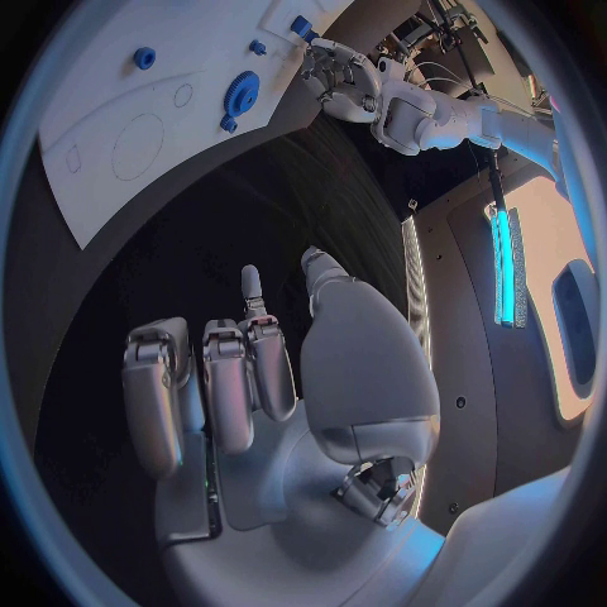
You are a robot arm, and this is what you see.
What is the distance between the camera and the spot at (x=172, y=158) in cm? -> Roughly 16 cm from the viewpoint.
What's the straight distance from the spot at (x=192, y=152) over to the spot at (x=401, y=205) in cm? -> roughly 337 cm
Tell me how far into the scene the spot at (x=240, y=129) sits, measured from the camera. I need it in cm. -> Close to 25 cm.
Give an estimate of the distance between the spot at (x=417, y=204) and the spot at (x=167, y=151). I need it in cm. -> Around 345 cm, point to point.
Distance between the spot at (x=172, y=158) and the spot at (x=240, y=129) please
I need it in cm. -> approx 15 cm
What's the additional depth of the spot at (x=401, y=205) compared with the spot at (x=417, y=170) in cm? -> Depth difference is 55 cm.
Am I right that the spot at (x=417, y=204) is closer to the camera than the spot at (x=167, y=151), or not? -> no
